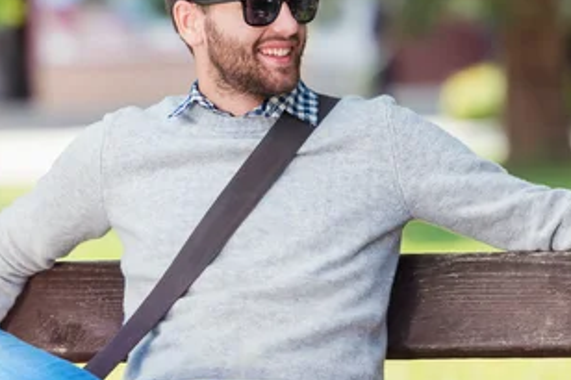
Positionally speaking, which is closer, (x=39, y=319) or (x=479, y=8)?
(x=39, y=319)

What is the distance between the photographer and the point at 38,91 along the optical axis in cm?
7290

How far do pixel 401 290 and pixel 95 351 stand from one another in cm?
63

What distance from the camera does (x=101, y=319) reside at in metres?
6.04

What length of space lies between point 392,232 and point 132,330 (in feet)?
1.64

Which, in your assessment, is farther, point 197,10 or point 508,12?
point 508,12

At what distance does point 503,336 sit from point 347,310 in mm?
435

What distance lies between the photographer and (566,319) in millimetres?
5665

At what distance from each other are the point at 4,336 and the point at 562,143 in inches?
1200

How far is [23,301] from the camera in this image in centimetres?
607

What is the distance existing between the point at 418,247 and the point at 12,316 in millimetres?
16550

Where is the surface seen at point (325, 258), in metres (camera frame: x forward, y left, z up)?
(5.40, -0.07, -0.12)

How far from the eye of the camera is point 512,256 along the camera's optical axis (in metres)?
5.70

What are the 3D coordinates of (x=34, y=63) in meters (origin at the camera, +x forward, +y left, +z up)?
(72.90, 5.92, 2.97)

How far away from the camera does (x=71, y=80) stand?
73.0m

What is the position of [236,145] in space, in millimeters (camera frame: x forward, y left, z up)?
(5590, 89, 80)

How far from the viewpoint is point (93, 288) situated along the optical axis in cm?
605

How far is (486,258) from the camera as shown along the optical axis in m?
5.72

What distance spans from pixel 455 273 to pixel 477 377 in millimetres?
8555

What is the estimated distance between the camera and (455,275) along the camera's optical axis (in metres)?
5.79

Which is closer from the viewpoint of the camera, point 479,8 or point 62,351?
point 62,351
